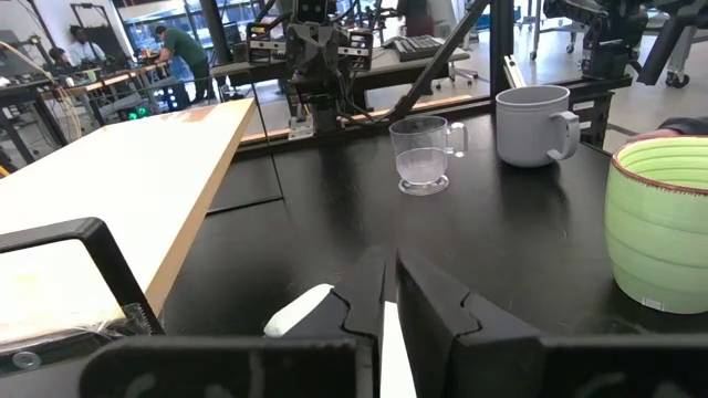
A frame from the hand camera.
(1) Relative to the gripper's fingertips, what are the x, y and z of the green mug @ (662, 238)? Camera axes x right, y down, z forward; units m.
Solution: 0.176, 0.003, 0.106
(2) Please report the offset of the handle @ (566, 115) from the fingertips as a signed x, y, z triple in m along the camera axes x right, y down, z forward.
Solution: 0.231, -0.119, 0.298
